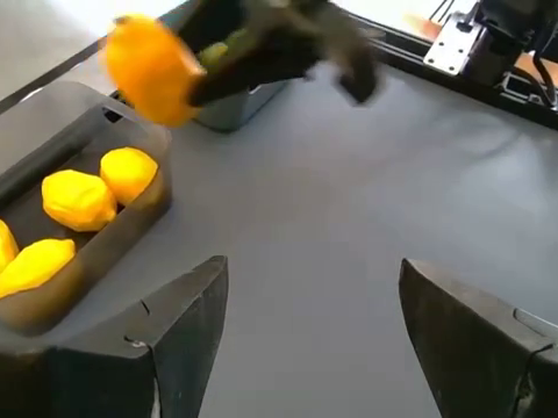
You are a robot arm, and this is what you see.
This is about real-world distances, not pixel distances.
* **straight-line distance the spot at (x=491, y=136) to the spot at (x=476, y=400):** 48.4 centimetres
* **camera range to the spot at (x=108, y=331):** 6.4 centimetres
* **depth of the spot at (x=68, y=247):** 29.1 centimetres
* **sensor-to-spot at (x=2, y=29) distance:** 186.0 centimetres
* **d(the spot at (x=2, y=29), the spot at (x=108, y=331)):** 242.4 centimetres
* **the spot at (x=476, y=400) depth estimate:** 7.0 centimetres
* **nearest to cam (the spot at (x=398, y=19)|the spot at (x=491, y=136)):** the spot at (x=491, y=136)
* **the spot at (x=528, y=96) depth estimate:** 50.1 centimetres
